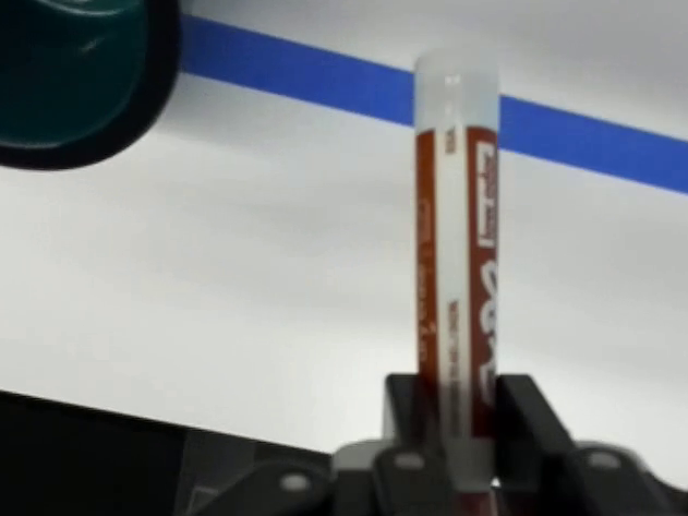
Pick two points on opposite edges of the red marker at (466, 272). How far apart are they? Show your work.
Actual span ≈ 1.6 cm
Opposite edges: (417, 272), (497, 272)
Apparent span = 497 - 417 = 80 px
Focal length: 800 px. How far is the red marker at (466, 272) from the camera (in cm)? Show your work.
Distance from the camera = focal length × actual span / apparent span = 800 × 1.6 / 80 = 16.0 cm
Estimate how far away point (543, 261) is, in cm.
37.6
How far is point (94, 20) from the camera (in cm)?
28.5
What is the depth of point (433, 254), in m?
0.161
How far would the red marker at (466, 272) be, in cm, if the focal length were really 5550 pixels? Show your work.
Distance from the camera = focal length × actual span / apparent span = 5550 × 1.6 / 80 = 111.0 cm
